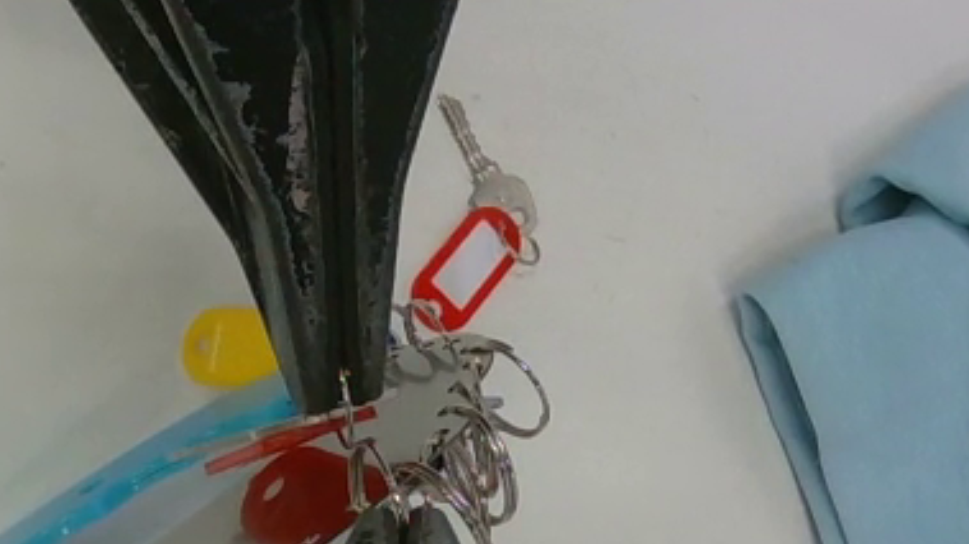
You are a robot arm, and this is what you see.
If you cut out the yellow tag at (223, 348) and the red tag at (474, 259) and pasted them in a row keeping their left-to-right order, which would be leftmost, the red tag at (474, 259) or the yellow tag at (223, 348)? The yellow tag
To drag a selection box from the center of the yellow tag at (223, 348) to the center of the red tag at (474, 259) in top-origin pixel coordinates, would the y displacement be negative or positive? Negative
Suppose the yellow tag at (223, 348) and the red tag at (474, 259) swapped spots. In the image, which side of the yellow tag at (223, 348) would the red tag at (474, 259) then be on: right or left? Left
